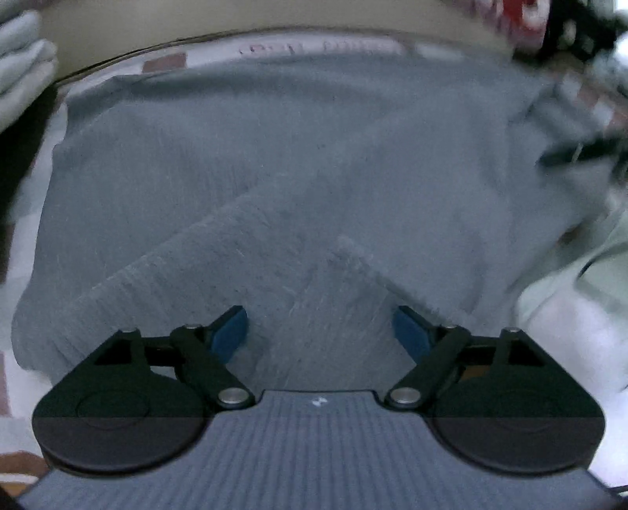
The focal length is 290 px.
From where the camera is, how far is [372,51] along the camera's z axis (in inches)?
16.41

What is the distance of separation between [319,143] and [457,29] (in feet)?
1.706

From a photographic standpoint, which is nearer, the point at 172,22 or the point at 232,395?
the point at 232,395

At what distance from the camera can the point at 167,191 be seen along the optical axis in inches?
8.88

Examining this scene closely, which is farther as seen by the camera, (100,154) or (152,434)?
(100,154)

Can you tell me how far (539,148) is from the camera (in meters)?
0.344

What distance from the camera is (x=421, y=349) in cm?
11.0

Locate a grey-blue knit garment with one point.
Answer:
[306,165]

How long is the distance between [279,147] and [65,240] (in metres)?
0.210

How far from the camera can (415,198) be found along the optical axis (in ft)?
0.815

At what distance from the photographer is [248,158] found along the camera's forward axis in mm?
247

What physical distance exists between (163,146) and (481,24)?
0.684 meters

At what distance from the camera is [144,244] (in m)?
0.199

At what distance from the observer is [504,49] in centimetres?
51.0

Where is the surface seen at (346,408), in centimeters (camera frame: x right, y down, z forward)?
(0.7, 3.5, 5.8)

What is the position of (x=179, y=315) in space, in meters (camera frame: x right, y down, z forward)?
(-0.084, 0.043, 0.172)

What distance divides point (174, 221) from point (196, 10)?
35.8cm

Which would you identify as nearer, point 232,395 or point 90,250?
point 232,395
